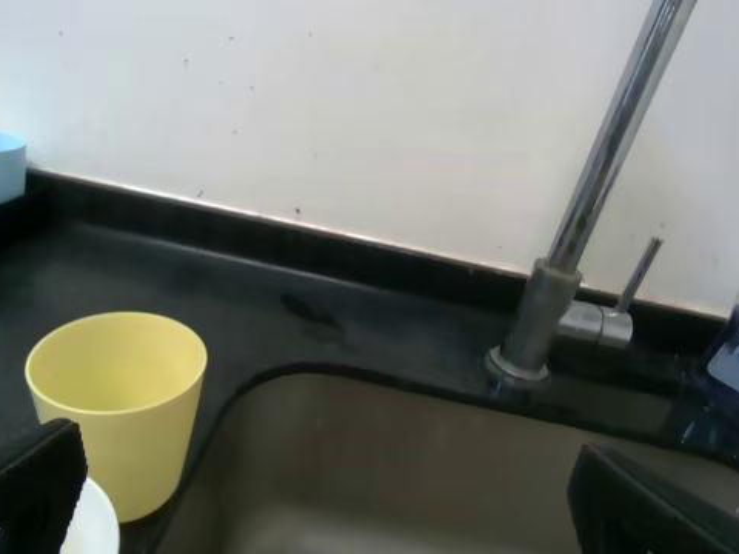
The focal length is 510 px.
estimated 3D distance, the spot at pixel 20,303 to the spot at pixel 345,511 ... 287 mm.
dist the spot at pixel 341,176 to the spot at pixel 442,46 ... 145 mm.
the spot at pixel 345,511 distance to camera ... 290 mm.
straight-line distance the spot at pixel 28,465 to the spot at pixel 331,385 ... 303 mm.
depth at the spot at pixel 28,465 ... 76 mm.
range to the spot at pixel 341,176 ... 495 mm.
